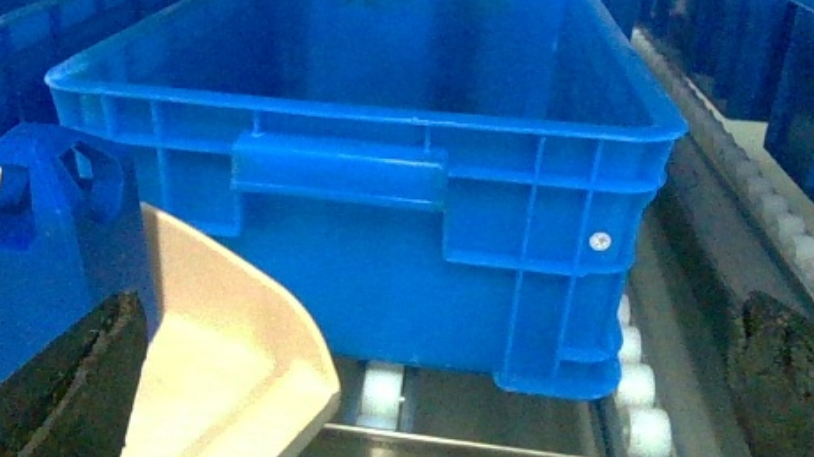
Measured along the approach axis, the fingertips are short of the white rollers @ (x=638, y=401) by 8.0 inches.
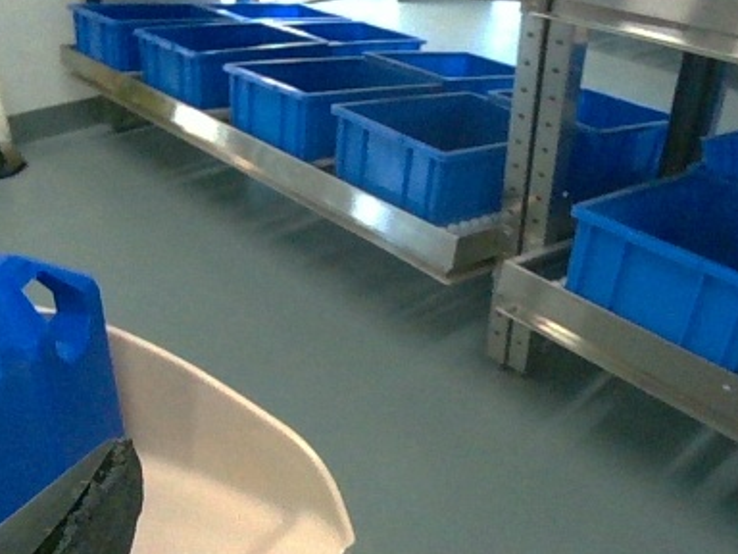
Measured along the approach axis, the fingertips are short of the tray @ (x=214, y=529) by 3.9 inches.
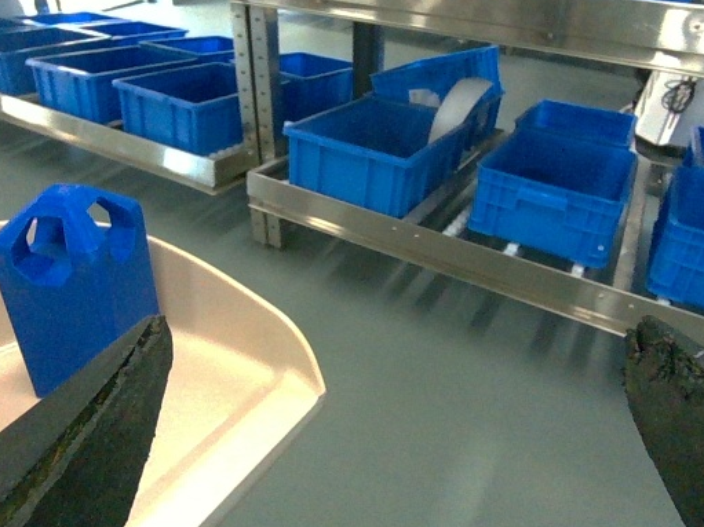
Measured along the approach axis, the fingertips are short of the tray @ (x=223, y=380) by 4.0 inches.
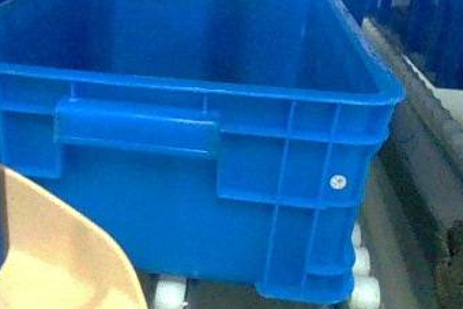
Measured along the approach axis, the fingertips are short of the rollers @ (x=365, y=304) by 8.1 inches.
